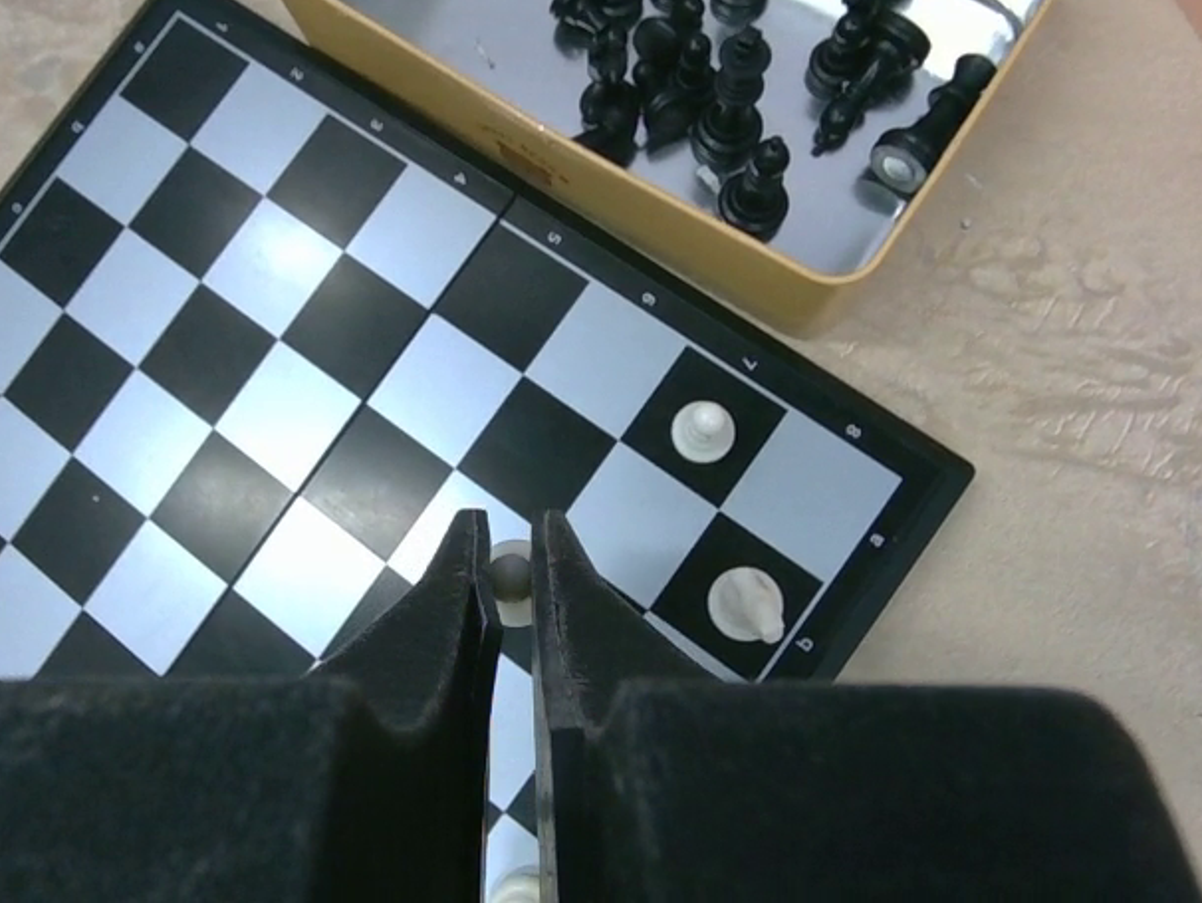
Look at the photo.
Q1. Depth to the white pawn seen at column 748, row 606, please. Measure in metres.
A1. 0.209 metres

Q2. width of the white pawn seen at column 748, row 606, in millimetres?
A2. 18 millimetres

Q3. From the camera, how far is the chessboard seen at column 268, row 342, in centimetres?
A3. 24.7 centimetres

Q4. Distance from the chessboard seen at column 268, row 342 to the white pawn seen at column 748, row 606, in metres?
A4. 0.149 metres

